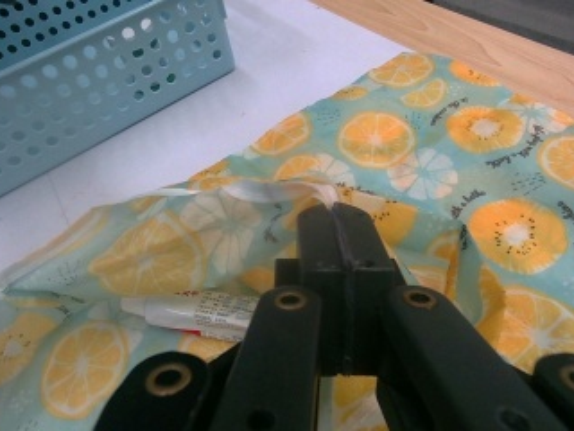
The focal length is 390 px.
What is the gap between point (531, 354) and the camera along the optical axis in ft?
0.575

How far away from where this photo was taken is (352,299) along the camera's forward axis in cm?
8.0

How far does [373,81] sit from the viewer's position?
29.4 centimetres

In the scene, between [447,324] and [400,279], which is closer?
[447,324]

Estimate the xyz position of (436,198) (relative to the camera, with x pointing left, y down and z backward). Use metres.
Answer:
(-0.090, -0.010, -0.231)

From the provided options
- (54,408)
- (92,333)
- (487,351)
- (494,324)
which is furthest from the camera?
(92,333)

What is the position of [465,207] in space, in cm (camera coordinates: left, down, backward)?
(-10.4, -0.5, -22.3)

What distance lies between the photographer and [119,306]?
22.0 cm

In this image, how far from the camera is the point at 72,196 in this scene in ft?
0.960

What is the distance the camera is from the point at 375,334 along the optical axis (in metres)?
0.079

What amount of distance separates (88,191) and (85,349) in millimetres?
126

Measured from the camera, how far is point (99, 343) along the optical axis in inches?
8.50

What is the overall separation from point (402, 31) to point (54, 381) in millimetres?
396

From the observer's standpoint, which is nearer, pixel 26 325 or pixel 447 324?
pixel 447 324

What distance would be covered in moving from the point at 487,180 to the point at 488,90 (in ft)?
0.263

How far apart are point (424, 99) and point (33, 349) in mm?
294

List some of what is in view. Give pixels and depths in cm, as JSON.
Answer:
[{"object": "white tube", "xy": [194, 316], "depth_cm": 19.5}]

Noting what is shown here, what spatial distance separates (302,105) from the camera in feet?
1.015
